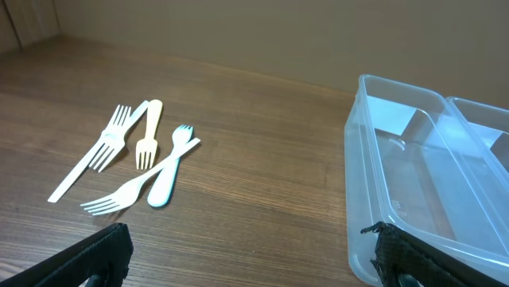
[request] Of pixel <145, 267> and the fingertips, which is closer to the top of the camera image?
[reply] The fingertips are nearer the top of the camera image than pixel <145, 267>.
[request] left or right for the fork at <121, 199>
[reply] The fork at <121, 199>? left.
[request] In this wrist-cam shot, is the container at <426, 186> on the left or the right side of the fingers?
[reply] Right, no doubt.
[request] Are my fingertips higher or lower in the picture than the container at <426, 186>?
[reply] In the picture, the fingertips appear lower than the container at <426, 186>.
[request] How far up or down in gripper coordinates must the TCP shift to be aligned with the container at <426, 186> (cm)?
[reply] Move 15.0 centimetres down.
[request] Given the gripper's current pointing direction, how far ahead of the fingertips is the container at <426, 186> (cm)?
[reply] 24.3 centimetres.
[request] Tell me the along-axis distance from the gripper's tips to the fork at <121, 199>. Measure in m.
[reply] The fork at <121, 199>: 0.153 metres.
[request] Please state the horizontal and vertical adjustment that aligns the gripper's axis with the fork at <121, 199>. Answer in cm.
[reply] You'd move 14.5 centimetres left and 10.5 centimetres down.
